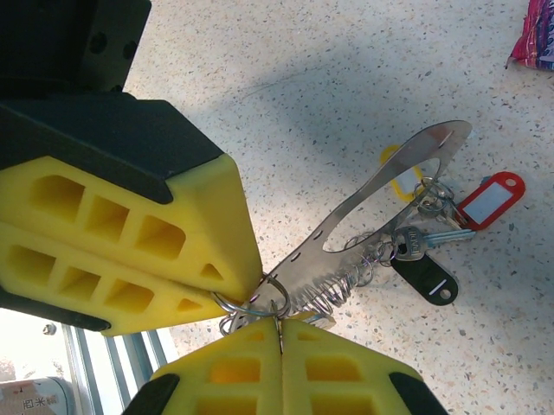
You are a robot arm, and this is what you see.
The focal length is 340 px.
1. If y coordinates were measured upward from the bottom edge of the photo, which of the yellow key tag near column 404, row 183 or the black tag near column 424, row 274 would have the larger y?
the yellow key tag
2. Does hugging the left side of the frame give more or less clearance from the black tag near column 424, row 274 than hugging the right side?
more
